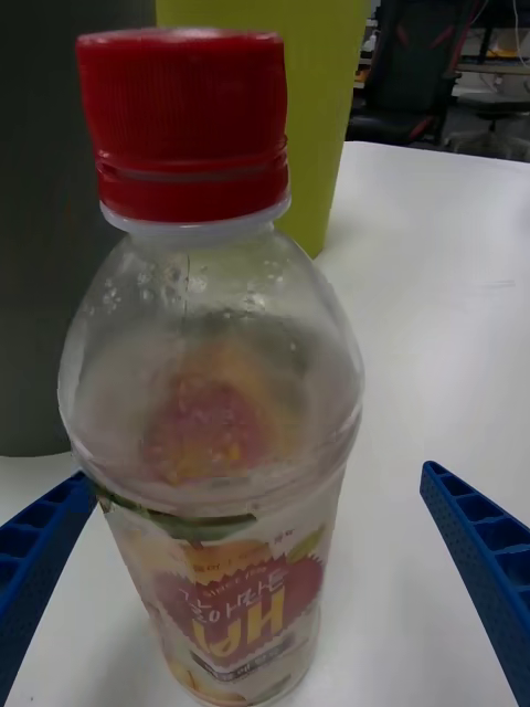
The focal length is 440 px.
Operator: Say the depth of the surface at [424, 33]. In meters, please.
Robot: The camera is 2.192 meters from the surface at [424, 33].
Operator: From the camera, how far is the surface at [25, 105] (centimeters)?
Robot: It's roughly 14.8 centimeters from the lens.
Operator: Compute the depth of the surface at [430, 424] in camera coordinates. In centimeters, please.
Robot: 27.9 centimeters or so.
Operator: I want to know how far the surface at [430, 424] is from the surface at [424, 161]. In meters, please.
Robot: I'd say 0.624 meters.
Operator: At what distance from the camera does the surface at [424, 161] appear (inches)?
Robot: Somewhere near 29.3 inches.
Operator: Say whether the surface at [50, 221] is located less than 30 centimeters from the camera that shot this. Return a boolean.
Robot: True
